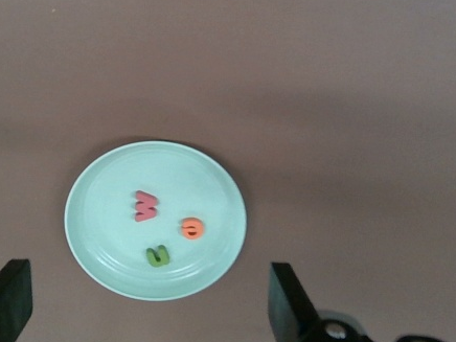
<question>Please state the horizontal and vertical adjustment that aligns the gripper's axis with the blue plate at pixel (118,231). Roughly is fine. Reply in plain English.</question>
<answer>You'd move 58 mm to the left and 100 mm down.</answer>
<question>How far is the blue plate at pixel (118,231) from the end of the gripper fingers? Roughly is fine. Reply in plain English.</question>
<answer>Roughly 318 mm.</answer>
